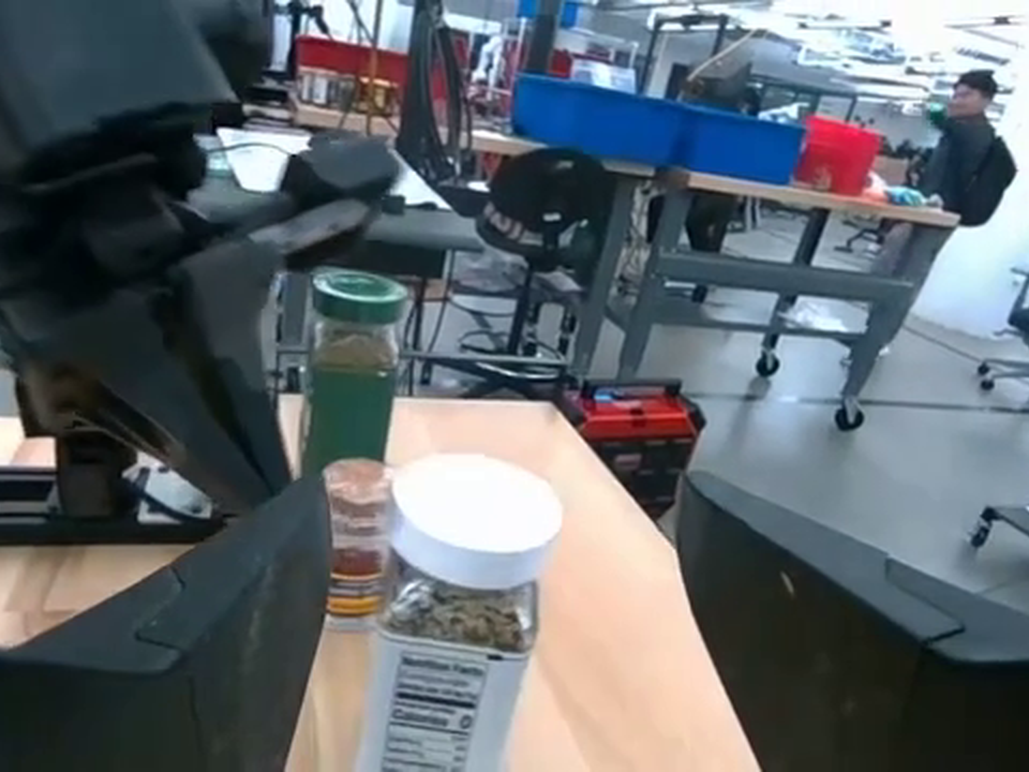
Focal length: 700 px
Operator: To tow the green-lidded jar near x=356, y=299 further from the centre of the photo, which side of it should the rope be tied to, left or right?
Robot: left
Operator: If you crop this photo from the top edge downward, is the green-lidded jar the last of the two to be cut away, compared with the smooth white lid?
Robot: no
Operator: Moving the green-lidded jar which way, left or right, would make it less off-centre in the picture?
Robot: right
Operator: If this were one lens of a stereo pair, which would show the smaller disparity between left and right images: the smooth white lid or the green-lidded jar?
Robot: the green-lidded jar
